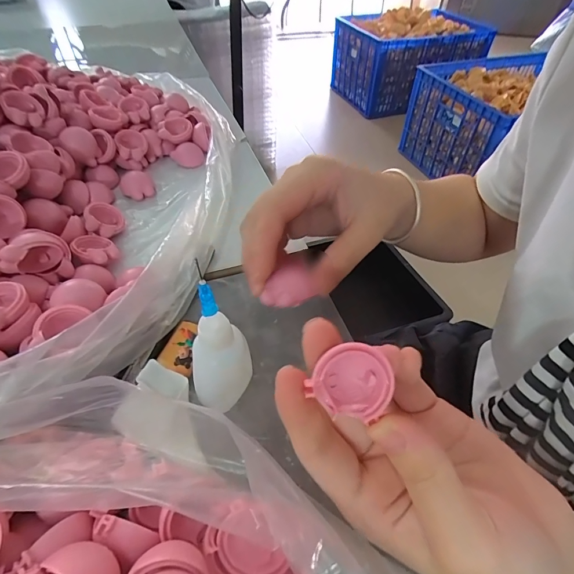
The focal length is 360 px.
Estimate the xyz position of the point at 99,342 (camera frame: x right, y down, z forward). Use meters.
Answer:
(-0.096, 0.028, 0.182)

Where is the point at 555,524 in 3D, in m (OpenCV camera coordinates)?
(0.109, 0.097, 0.145)

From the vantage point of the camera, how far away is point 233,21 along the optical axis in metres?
1.27

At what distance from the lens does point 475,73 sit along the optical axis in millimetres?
1792

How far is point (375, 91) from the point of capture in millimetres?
2284

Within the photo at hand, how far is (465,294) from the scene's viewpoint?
91.9 cm

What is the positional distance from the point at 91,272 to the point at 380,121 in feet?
8.65

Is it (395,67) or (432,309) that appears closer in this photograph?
(432,309)

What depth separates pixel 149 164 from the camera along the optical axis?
1.180 feet

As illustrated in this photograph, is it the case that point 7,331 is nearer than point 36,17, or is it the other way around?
point 7,331

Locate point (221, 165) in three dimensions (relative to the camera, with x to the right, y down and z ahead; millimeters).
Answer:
(-62, -114, 334)

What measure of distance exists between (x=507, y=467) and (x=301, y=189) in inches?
6.53

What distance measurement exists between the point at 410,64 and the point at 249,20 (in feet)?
3.95

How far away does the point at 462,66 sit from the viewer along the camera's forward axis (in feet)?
6.00

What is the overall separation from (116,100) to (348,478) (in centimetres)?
39.8

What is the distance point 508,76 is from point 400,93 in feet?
2.22

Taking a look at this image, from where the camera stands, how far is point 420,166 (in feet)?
6.26

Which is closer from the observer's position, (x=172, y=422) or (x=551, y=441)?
(x=172, y=422)

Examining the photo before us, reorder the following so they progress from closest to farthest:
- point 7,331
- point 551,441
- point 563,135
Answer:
point 7,331 < point 551,441 < point 563,135

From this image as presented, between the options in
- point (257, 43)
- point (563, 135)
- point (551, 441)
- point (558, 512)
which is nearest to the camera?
point (558, 512)

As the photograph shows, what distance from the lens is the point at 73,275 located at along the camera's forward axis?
0.784ft

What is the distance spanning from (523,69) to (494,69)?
158 millimetres

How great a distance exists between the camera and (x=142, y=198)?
320 millimetres
